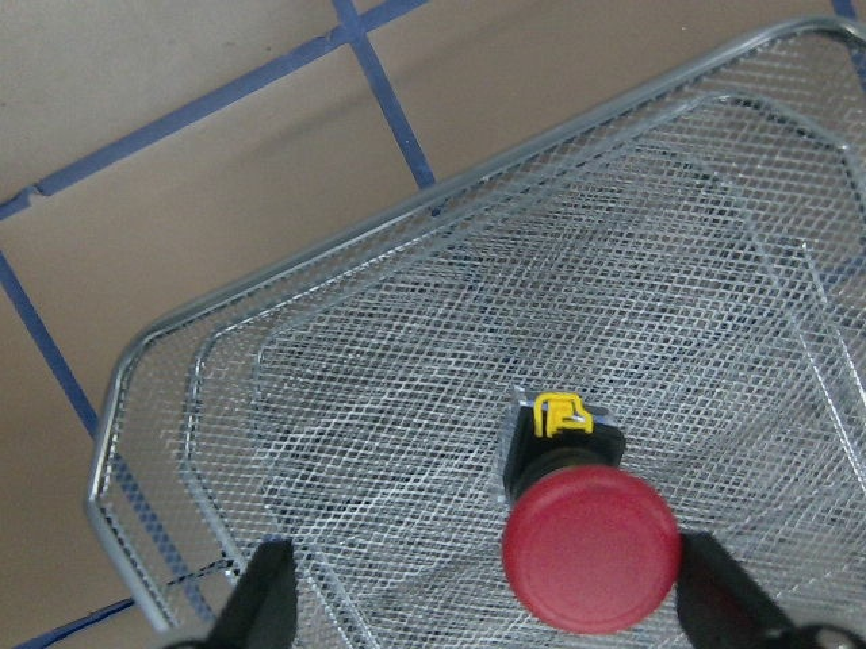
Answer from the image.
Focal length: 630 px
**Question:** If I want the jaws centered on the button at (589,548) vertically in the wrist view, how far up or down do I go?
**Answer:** Up 1.1 cm.

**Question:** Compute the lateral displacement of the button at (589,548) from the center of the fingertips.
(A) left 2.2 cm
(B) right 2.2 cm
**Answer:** B

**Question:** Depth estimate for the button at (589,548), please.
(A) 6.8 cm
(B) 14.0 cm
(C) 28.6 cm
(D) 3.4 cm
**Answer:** B

